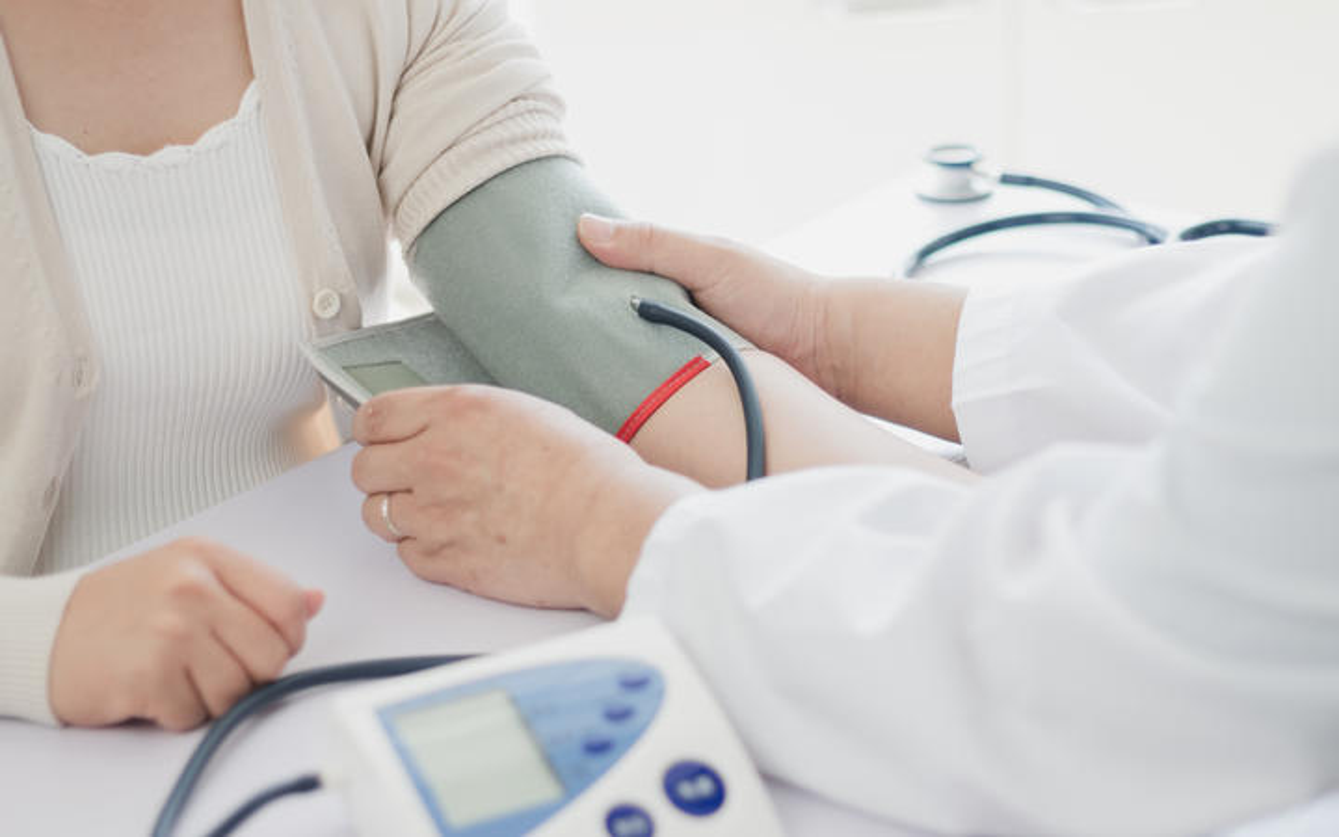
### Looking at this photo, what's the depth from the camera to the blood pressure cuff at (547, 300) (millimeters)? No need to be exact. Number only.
863

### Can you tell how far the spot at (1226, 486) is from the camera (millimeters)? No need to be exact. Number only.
568

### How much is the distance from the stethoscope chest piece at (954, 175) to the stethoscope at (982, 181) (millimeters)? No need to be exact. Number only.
28

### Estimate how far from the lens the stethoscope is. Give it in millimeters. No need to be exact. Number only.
1174

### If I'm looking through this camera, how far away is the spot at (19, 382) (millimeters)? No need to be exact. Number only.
841

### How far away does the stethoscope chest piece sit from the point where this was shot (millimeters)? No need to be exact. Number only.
1156

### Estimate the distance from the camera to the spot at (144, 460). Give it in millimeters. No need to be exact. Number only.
911

